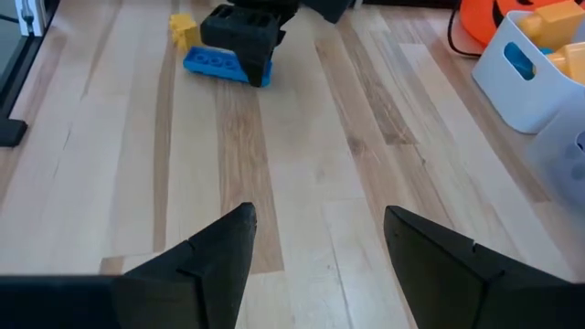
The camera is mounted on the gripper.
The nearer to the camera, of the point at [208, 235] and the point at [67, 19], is the point at [208, 235].
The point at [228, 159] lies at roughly 0.281 meters from the camera.
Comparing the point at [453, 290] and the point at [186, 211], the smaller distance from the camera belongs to the point at [453, 290].
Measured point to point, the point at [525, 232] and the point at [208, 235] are 0.326 meters apart.
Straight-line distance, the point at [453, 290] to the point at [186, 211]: 0.219 meters.
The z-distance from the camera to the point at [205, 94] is 0.324 meters.
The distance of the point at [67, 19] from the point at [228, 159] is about 0.283 meters.
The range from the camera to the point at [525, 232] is 0.286 meters.
